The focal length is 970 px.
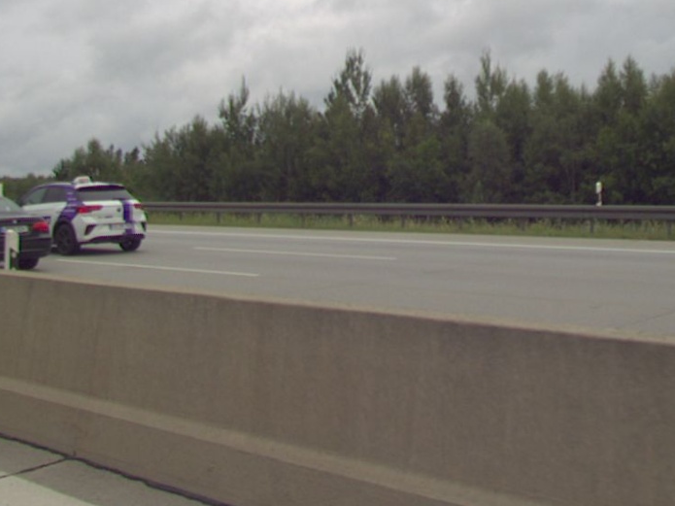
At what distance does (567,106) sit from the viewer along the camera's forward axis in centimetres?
6176

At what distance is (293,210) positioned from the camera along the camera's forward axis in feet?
99.7

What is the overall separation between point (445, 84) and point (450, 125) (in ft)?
10.6

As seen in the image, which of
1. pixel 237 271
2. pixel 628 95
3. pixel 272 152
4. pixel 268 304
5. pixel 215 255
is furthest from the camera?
pixel 272 152

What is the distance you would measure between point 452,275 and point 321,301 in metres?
3.54

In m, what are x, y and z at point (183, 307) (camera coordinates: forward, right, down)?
(12.28, -1.90, 0.64)

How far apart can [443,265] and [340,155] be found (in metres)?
57.3

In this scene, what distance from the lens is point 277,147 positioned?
7739 centimetres

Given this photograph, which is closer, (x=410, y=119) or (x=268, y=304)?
(x=268, y=304)

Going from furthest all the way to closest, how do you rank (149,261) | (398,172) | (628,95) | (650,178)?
(398,172) > (628,95) > (650,178) > (149,261)

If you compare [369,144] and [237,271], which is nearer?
[237,271]

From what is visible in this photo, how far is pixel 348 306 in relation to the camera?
12.0 meters

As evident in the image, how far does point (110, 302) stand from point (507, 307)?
5231 mm

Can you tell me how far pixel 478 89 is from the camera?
7116 centimetres

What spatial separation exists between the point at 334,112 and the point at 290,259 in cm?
5865

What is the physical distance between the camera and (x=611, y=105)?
6215cm

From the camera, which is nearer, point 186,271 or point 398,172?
point 186,271

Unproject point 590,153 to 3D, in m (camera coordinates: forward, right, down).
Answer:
(58.80, 15.62, -5.92)

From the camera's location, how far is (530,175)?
200ft

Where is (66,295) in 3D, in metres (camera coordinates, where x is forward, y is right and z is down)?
(14.13, -3.84, 0.57)

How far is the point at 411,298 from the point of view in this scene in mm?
12538

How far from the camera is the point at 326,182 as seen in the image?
2894 inches

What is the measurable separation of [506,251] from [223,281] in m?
7.12
